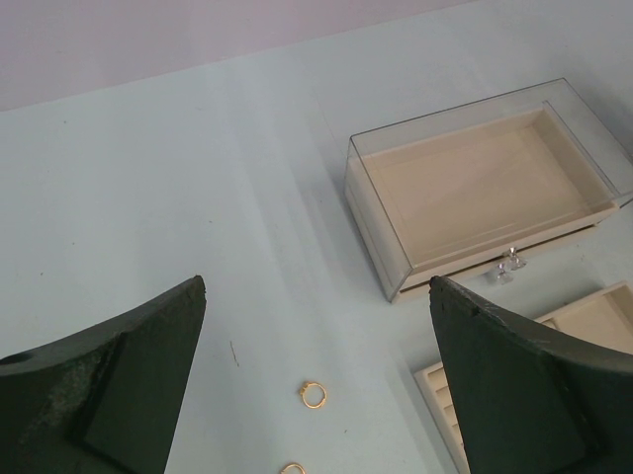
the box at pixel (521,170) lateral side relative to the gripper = right
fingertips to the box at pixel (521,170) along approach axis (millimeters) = 234
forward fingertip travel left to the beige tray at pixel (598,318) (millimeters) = 100
